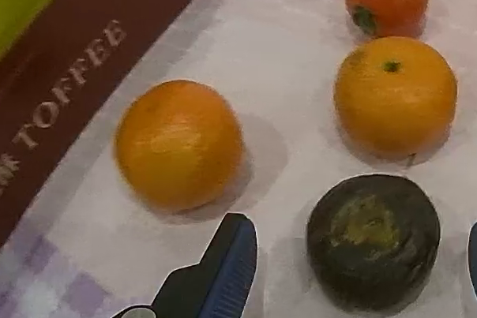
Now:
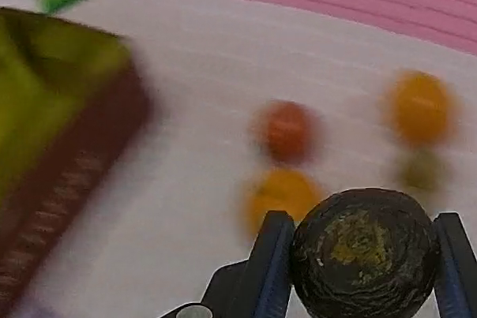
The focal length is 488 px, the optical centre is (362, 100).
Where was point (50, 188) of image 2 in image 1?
[61, 68]
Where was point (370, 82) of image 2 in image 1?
out of view
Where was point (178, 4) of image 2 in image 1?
out of view
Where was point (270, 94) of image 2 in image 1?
out of view
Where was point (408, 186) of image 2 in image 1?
out of view
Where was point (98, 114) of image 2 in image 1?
out of view
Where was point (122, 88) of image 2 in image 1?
out of view
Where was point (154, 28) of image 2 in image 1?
out of view
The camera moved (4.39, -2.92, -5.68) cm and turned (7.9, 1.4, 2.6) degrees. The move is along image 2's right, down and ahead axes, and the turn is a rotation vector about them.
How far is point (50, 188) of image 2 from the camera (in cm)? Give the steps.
Same point in image 1: (61, 68)
Lens distortion: too large to triangulate
Depth: about 20.0 cm
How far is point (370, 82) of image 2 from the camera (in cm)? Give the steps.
Same point in image 1: out of view, so can't triangulate
Depth: about 28.4 cm
